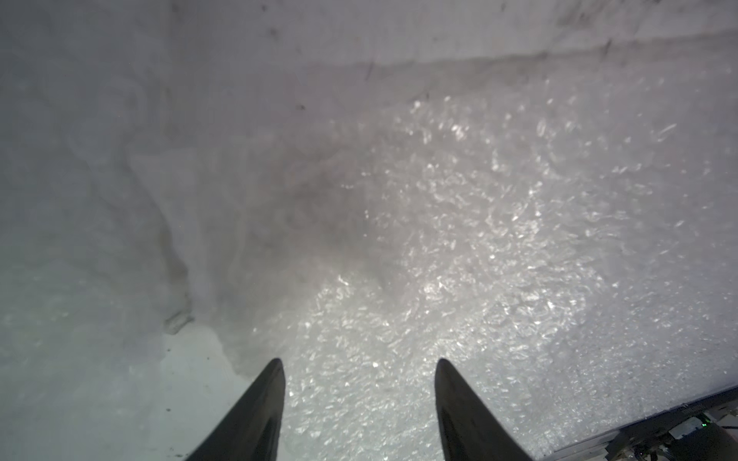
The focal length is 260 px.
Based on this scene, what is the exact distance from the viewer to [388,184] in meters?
0.087

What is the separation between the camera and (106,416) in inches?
4.27

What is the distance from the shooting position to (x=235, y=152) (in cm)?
7.2

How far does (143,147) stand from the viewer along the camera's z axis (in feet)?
0.220

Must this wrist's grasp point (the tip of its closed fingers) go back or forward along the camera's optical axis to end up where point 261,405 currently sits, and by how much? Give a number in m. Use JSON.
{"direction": "back", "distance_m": 0.023}

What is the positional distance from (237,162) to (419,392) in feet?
0.499

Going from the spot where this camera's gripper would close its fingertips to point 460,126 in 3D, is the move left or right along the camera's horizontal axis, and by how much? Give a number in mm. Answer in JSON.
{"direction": "right", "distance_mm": 30}

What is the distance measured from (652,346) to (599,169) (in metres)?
0.184

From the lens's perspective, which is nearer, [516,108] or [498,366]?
[516,108]

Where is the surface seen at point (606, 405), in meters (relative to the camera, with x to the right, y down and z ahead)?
(0.217, 0.151, 0.231)

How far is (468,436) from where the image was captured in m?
0.067

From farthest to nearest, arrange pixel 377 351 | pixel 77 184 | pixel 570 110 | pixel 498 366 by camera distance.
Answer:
pixel 498 366 → pixel 377 351 → pixel 570 110 → pixel 77 184

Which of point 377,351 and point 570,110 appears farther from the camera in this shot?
point 377,351

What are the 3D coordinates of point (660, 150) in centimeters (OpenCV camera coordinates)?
(12.1, -2.9, 10.5)

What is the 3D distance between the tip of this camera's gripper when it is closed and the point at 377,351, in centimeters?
3.4

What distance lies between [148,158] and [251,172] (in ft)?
0.083

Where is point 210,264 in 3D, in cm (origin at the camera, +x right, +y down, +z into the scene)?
(-5.2, 1.2, 8.7)

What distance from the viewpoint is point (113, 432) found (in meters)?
0.114

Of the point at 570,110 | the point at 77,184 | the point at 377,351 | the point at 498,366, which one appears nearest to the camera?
the point at 77,184

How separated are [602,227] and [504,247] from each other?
0.051 meters

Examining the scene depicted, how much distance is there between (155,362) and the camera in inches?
3.96

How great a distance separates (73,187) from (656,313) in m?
0.296

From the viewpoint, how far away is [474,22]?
70 millimetres

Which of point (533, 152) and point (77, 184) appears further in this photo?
point (533, 152)

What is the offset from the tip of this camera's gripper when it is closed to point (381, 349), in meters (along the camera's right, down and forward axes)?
(0.008, 0.007, 0.032)

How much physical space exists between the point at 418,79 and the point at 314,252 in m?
0.062

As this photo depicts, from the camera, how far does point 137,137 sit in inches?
2.59
